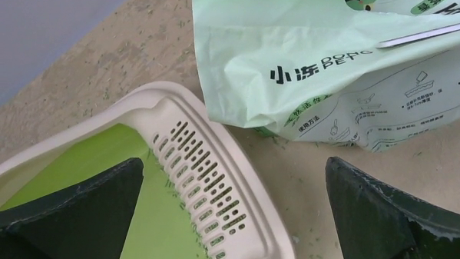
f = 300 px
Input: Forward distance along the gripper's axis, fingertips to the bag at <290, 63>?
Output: 7.6cm
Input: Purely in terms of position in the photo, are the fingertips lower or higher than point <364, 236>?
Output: higher
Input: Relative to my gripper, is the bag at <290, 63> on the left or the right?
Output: right
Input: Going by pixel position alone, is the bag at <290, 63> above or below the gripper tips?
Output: above
